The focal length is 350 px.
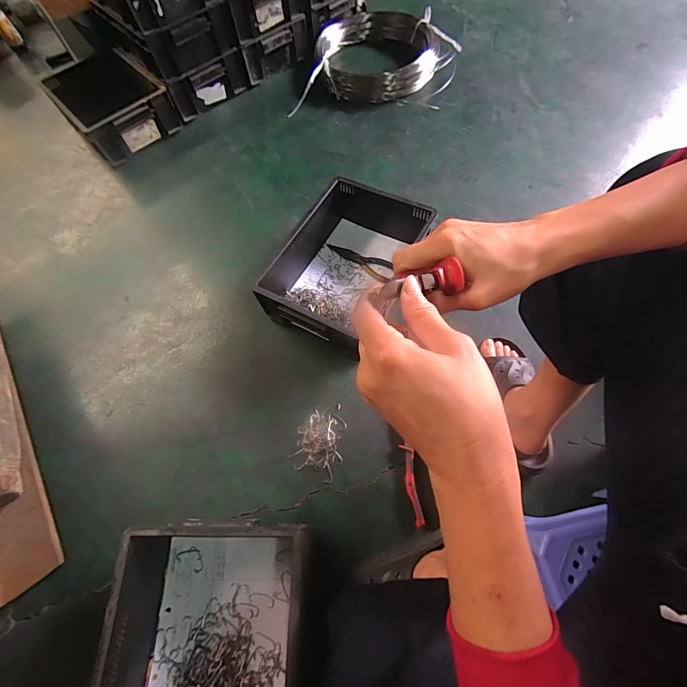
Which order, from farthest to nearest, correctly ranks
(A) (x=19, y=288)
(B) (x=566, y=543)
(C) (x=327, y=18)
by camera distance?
(C) (x=327, y=18), (A) (x=19, y=288), (B) (x=566, y=543)

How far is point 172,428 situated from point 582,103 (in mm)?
1349

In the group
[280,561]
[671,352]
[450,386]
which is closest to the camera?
[450,386]

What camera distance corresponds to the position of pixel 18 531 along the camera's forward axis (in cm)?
59.8

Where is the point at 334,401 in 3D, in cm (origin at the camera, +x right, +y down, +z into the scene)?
(-1.7, 11.1, 66.9)

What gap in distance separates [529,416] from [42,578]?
81.8 centimetres

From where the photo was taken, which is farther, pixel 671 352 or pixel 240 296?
pixel 240 296

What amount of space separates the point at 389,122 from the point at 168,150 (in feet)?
2.14

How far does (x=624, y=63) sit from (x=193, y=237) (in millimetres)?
1349

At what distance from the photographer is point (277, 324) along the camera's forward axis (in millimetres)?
745

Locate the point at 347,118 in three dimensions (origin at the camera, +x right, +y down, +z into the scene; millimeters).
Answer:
(12, -669, 1037)

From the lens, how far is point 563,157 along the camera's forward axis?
35.74 inches

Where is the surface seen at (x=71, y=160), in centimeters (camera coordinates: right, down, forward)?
(-81.2, -54.7, 104.2)

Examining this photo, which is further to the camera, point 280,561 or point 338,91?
point 338,91

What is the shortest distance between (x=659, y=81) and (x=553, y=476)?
1.20 m

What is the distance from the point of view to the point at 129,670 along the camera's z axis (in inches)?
18.55

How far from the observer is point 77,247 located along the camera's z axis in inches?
34.60

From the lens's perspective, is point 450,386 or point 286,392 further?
point 286,392

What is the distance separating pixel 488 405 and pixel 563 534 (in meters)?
0.38

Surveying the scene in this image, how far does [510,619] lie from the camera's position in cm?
16.9

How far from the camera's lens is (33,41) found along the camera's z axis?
1.34 m

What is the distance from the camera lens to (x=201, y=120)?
107.2cm

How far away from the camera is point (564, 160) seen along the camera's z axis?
905 mm
